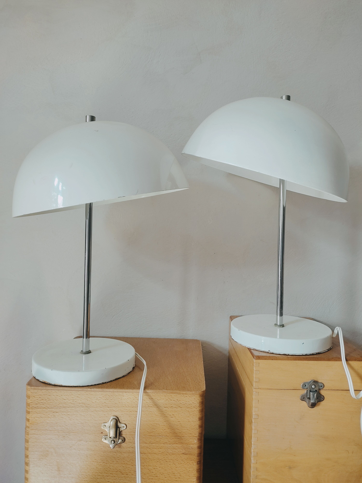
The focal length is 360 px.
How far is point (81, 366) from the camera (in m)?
0.65
